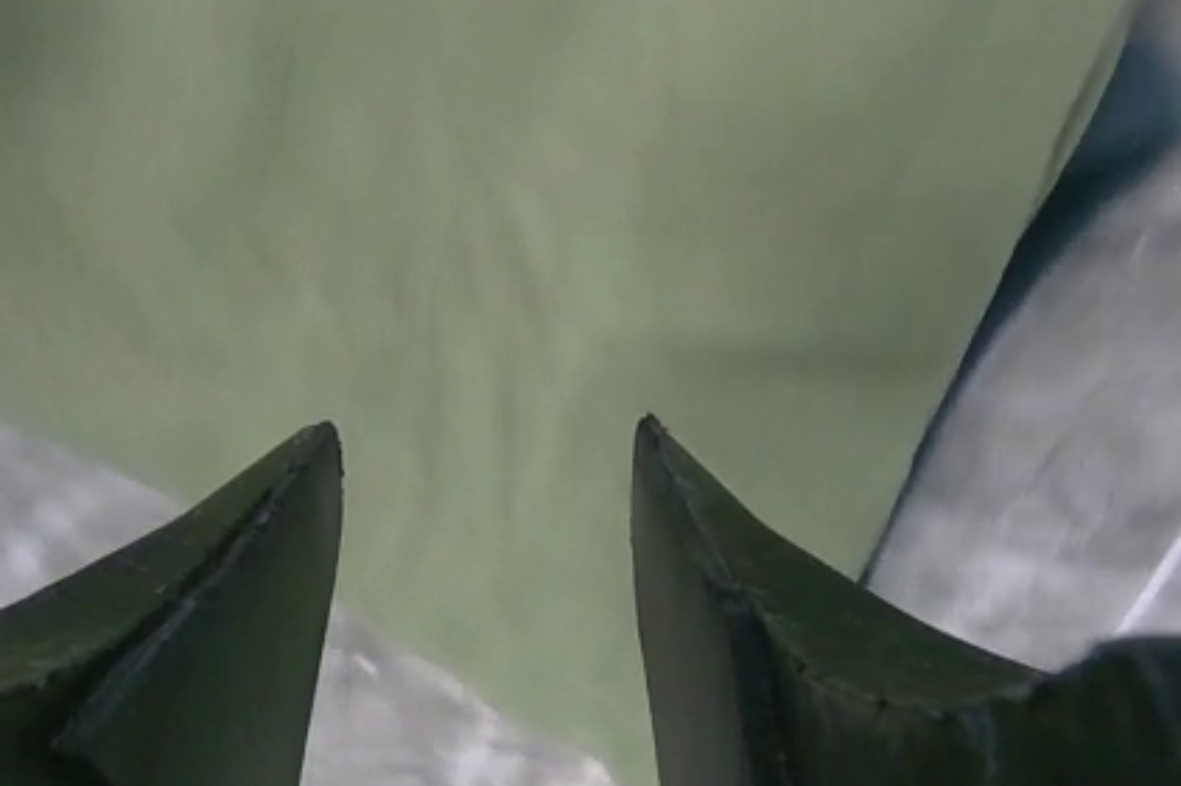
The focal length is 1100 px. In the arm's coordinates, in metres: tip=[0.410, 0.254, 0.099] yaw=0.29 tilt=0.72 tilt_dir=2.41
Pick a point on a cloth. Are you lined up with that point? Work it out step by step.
Cloth: at (477, 60)
Where the gripper would land if lowered straight down: (682, 300)
Gap right in the picture ≈ -0.045 m
Gap up in the picture ≈ 0.047 m
Picture right, in the arm's axes = (cos(yaw), sin(yaw)) = (cos(0.29), sin(0.29)) = (0.958, 0.286)
Picture up, in the arm's axes = (-sin(yaw), cos(yaw)) = (-0.286, 0.958)
Move = gap right × picture right + gap up × picture up = -0.045 × (0.958, 0.286) + 0.047 × (-0.286, 0.958) = (-0.057, 0.032) m
Goal = tip + move = (0.410, 0.254) + (-0.057, 0.032) = (0.353, 0.286) m
Length of the move = √((-0.057)² + 0.032²) = 0.065 m
Lined up (within 0.02 m)? 0.065 ≥ 0.02, so no
